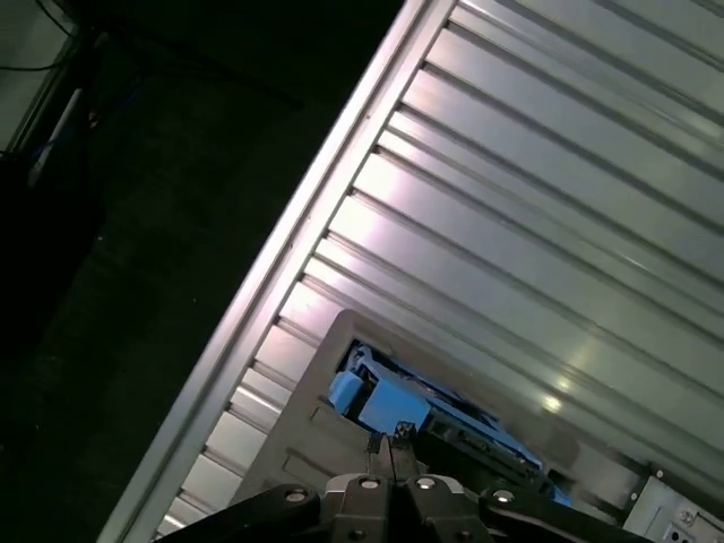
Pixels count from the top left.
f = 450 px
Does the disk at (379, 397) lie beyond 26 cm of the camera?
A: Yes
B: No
B
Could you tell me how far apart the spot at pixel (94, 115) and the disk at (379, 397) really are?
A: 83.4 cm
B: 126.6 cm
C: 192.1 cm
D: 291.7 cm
B
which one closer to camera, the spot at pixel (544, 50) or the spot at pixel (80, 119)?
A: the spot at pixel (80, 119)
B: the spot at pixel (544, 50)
B
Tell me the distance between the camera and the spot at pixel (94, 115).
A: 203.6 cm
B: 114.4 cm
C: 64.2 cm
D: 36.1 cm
B
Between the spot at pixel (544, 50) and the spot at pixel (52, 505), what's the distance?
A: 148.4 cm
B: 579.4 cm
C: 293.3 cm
A
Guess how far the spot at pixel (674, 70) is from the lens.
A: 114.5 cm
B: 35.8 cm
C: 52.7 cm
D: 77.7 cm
B
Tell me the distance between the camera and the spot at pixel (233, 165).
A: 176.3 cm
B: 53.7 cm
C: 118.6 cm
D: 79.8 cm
C
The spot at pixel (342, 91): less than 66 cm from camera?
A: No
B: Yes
A
